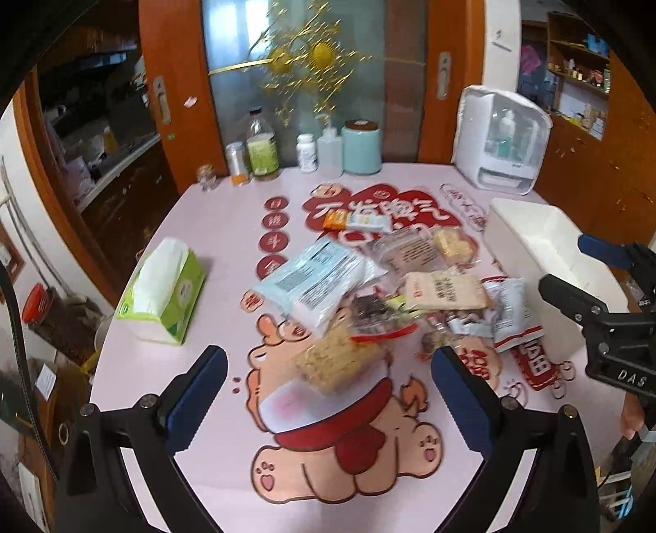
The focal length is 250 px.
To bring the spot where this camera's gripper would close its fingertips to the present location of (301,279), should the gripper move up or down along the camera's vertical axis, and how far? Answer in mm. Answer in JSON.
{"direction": "up", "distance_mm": 32}

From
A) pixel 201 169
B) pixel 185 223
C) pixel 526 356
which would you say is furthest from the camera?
pixel 201 169

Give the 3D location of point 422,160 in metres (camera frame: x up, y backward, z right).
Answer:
(0.382, -0.712, 0.312)

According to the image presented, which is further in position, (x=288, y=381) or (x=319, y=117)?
(x=319, y=117)

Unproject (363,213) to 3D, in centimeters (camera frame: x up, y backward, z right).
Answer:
(13.1, -50.0, 7.5)

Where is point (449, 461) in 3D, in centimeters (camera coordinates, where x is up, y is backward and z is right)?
(-20.1, -19.7, 13.5)

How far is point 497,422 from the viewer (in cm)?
5.6

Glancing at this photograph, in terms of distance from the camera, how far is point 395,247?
0.362 meters

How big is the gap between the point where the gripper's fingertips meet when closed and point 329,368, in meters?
0.140

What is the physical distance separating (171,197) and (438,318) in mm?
2001

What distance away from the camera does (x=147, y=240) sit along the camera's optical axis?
1.326m

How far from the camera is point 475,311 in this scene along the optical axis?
0.303m

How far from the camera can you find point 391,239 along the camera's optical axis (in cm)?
37.6

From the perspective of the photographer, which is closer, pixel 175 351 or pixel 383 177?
pixel 175 351

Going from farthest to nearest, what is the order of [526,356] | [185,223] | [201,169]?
[201,169], [185,223], [526,356]

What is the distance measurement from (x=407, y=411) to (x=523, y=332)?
20.5 cm

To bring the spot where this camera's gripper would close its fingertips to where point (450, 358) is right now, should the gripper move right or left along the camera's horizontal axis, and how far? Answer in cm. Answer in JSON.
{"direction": "right", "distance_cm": 5.2}

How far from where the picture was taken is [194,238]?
18.54 inches

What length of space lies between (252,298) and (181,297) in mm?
107

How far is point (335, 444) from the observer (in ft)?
0.737

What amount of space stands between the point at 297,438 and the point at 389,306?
0.643ft

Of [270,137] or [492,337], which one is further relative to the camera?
[270,137]

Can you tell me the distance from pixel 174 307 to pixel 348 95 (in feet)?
2.185

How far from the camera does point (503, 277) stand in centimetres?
37.2

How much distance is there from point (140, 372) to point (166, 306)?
0.118 metres

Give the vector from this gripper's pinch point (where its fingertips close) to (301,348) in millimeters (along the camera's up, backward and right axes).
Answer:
(-54, -175, -31)

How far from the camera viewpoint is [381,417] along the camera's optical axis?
0.243m
